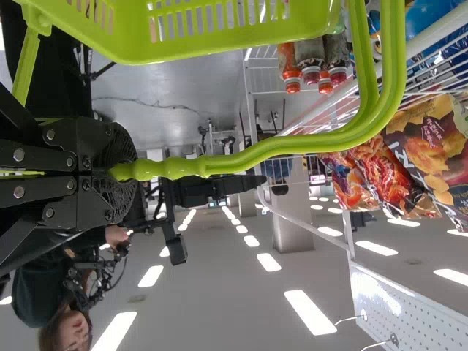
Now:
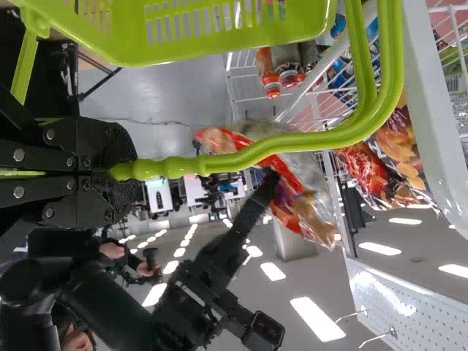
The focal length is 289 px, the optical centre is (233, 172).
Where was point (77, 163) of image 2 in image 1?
on the gripper
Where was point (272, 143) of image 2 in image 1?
moved
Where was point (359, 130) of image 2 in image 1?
moved
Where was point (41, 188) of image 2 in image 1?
on the gripper
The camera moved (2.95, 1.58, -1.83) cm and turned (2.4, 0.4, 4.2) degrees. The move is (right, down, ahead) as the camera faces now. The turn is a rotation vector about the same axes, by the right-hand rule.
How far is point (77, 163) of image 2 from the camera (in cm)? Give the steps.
Match in image 1: it moves with the camera, so can't triangulate
Estimated depth ≈ 14.1 cm
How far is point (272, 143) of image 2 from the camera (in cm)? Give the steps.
Match in image 1: it moved, so can't triangulate
Estimated depth ≈ 15.5 cm
